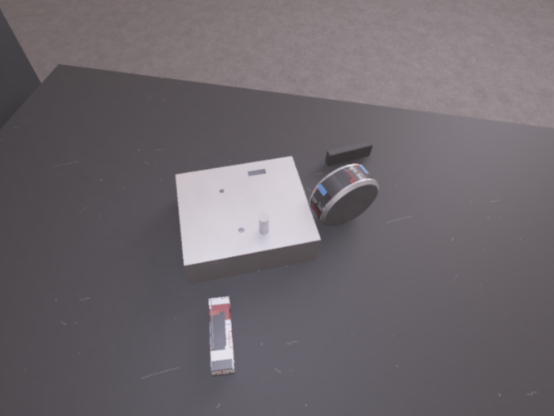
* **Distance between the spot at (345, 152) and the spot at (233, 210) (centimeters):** 20.0
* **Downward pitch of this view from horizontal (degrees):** 55
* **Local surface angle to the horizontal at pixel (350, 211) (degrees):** 90
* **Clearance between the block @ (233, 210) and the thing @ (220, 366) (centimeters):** 3.2
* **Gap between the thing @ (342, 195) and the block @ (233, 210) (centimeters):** 0.5
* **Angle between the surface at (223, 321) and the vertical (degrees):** 90
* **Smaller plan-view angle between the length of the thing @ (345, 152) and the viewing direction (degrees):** 69
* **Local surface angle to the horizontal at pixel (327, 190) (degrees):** 46
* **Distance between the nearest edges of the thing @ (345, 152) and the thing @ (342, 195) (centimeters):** 6.2
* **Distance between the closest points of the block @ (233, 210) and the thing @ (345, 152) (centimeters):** 6.2
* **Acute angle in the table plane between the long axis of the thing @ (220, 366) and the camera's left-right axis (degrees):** 82
